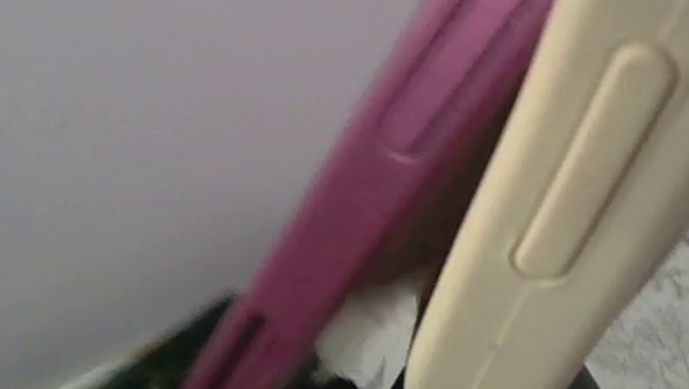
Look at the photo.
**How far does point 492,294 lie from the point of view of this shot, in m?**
0.053 m

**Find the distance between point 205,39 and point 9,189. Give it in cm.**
20.0 cm

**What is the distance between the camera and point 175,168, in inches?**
27.8 in

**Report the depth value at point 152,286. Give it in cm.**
75.8 cm

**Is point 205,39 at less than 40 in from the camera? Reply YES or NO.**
YES

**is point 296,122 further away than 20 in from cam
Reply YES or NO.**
YES

